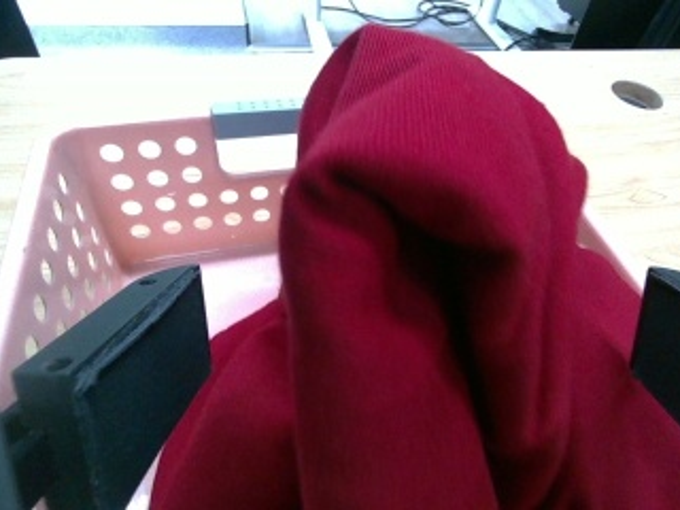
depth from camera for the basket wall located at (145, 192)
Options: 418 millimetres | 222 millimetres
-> 222 millimetres
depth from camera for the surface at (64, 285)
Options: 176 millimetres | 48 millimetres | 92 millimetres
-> 176 millimetres
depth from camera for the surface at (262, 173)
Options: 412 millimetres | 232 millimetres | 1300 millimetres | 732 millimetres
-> 232 millimetres
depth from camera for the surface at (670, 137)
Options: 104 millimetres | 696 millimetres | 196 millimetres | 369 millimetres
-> 369 millimetres
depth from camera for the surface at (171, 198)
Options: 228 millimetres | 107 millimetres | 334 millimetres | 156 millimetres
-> 228 millimetres
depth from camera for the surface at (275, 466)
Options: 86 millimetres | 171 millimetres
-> 86 millimetres
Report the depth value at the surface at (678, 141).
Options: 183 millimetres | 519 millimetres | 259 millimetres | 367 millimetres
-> 367 millimetres
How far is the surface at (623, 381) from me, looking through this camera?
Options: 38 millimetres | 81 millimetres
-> 81 millimetres
